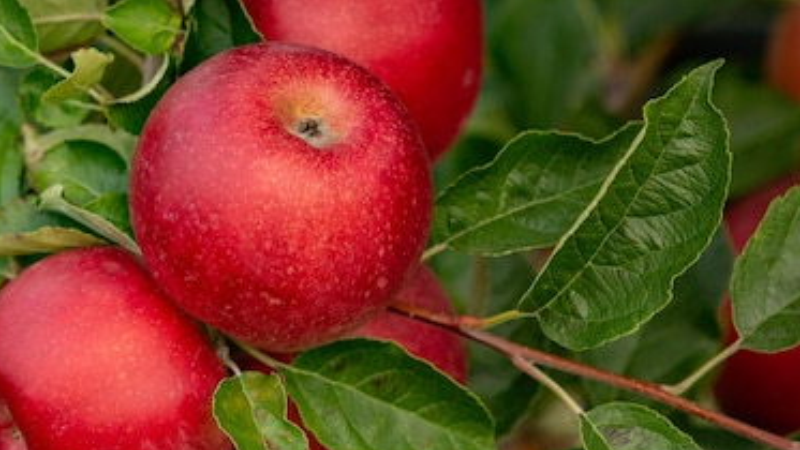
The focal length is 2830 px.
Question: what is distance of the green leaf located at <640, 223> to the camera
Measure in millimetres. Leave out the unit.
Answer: 671

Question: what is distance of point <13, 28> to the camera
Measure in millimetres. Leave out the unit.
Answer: 700

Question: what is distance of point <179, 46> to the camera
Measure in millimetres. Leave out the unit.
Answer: 699

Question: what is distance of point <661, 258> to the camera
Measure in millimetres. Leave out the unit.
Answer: 670

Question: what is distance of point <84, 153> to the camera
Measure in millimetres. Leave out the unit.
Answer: 700

